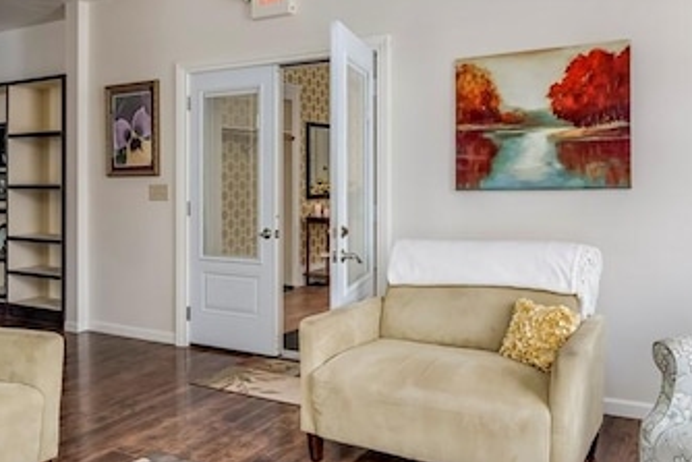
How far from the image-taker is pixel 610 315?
3251mm

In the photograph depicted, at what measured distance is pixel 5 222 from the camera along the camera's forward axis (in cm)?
649

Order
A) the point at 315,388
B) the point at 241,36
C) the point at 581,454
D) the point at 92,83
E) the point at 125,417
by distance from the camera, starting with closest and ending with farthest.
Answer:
the point at 581,454, the point at 315,388, the point at 125,417, the point at 241,36, the point at 92,83

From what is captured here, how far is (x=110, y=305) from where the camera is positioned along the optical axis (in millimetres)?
5425

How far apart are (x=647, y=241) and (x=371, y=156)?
5.42ft

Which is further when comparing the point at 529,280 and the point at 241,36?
the point at 241,36

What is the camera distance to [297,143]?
21.7ft

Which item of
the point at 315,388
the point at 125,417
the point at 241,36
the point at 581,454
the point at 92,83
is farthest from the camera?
the point at 92,83

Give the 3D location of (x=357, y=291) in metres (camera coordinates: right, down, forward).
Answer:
(0.08, 0.33, 3.60)

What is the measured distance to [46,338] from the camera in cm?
280

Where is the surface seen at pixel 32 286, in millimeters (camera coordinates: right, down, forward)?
(-3006, 510, 6499)

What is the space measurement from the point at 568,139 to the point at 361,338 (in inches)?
60.9

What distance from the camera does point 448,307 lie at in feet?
10.2

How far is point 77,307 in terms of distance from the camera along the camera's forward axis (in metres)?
5.52

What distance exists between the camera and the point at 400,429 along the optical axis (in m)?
2.58

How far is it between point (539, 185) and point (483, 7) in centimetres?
111

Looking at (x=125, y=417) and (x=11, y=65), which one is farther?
(x=11, y=65)

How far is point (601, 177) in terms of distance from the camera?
3172mm

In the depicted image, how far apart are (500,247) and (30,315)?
485 cm

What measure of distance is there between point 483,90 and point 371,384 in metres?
1.82

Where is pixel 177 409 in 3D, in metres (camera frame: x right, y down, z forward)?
(-0.91, 0.97, 3.68)

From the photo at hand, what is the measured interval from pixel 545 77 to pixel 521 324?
144cm

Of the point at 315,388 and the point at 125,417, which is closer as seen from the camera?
the point at 315,388
